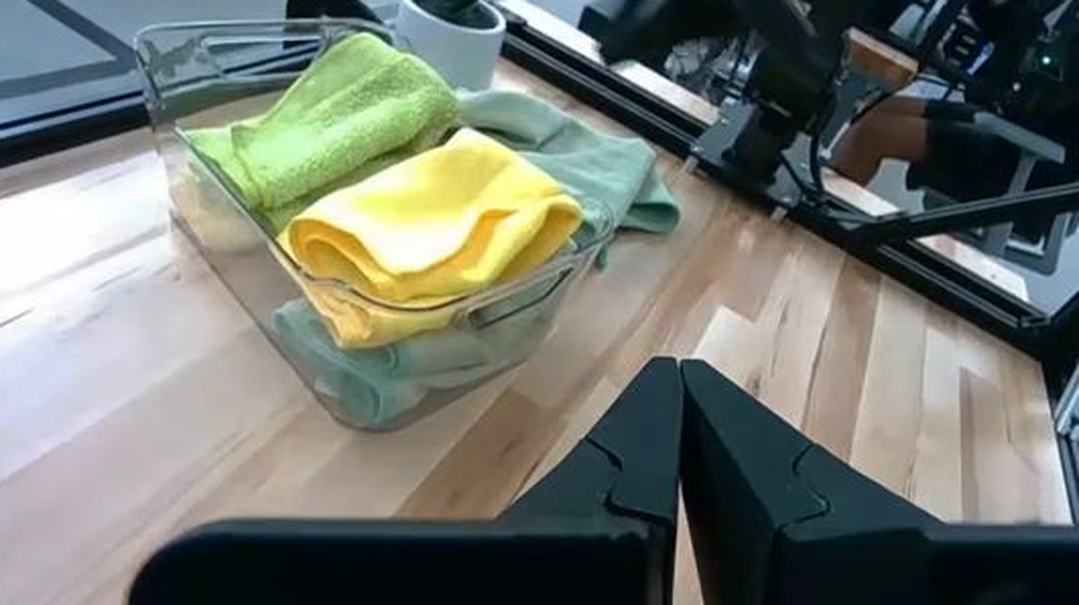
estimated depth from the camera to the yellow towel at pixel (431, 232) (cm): 34.2
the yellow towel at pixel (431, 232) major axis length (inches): 5.7
